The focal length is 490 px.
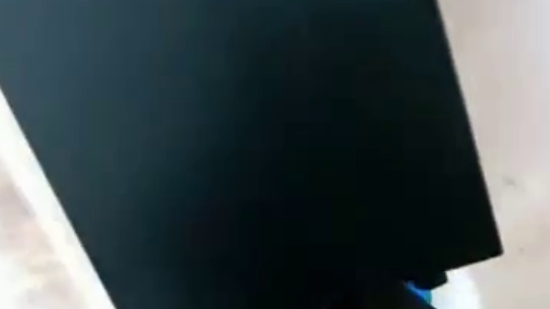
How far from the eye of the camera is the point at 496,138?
105mm

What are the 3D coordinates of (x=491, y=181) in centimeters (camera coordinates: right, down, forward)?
(4.8, 0.6, 10.7)

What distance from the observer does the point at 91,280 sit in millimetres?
121

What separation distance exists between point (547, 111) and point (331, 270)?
0.06 metres

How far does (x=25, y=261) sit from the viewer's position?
12.1 centimetres

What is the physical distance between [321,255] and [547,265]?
0.06 m

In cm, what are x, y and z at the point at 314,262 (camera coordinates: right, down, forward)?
(0.7, 1.9, 8.4)

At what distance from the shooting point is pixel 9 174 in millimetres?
117

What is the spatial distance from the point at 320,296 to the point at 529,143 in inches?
2.34

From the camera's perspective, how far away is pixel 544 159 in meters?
0.10

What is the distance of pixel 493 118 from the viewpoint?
0.10 meters

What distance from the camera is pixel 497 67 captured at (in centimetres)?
10.2

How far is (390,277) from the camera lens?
83 millimetres

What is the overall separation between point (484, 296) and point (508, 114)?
43 millimetres

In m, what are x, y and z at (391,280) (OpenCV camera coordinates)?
(0.020, 0.021, 0.081)

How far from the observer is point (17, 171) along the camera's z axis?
0.382 feet
